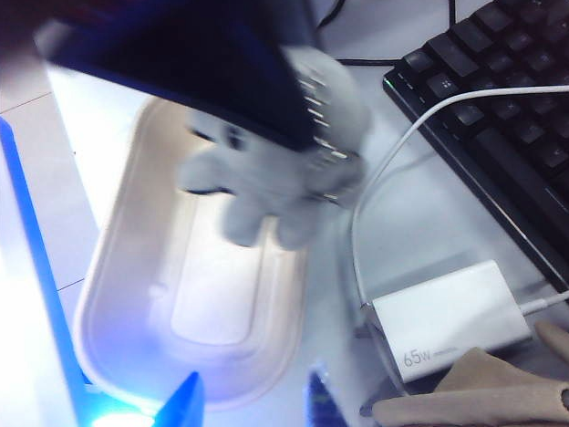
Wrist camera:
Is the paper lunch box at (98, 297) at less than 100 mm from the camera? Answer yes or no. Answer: No
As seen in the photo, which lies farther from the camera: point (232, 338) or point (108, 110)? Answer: Point (108, 110)
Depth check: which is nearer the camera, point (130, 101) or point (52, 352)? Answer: Point (52, 352)
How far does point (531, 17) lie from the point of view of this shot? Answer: 261 mm
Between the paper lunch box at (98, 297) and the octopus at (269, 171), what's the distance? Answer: 130 mm
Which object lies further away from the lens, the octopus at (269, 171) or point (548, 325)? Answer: Point (548, 325)
